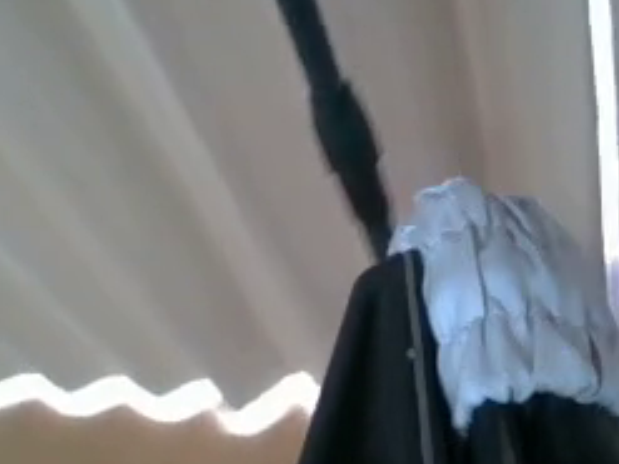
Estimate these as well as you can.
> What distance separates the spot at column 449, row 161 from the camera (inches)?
34.4in
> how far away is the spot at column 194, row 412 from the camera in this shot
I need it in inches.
55.4in
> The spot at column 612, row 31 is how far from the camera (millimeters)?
671mm
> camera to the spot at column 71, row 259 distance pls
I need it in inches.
45.0in
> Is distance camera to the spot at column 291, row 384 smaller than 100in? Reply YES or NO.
YES
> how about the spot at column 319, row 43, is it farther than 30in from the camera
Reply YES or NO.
NO
